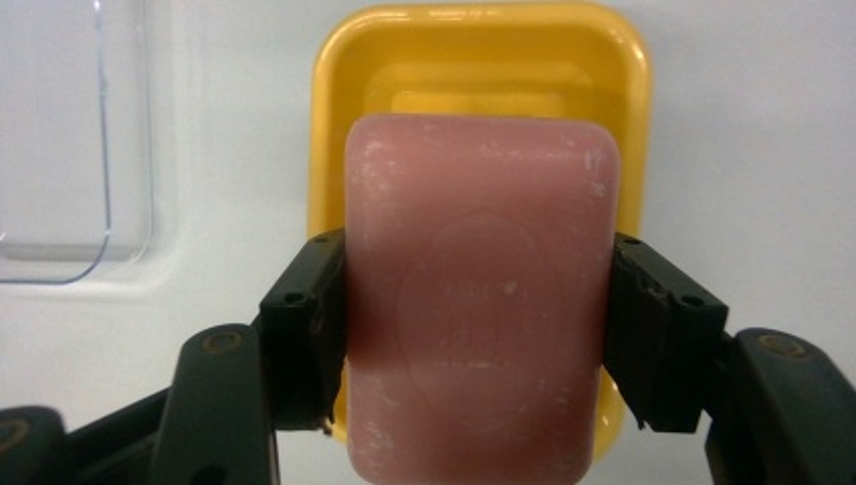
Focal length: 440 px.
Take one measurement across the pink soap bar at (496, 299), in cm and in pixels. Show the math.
Actual span ≈ 4.7 cm
Edges: (348, 299), (606, 299)
Apparent span = 606 - 348 = 258 px
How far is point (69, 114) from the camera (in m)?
0.178
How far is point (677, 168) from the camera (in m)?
0.145
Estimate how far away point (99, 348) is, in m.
0.185
